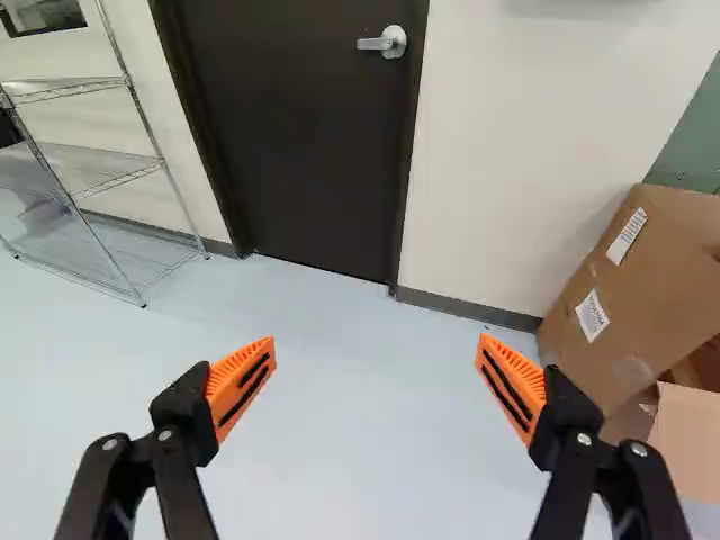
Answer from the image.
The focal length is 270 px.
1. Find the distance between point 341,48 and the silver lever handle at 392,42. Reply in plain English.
7.1 inches or so.
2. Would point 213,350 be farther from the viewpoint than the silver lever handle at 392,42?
Yep.
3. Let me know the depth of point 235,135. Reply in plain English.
Its depth is about 44.3 inches.
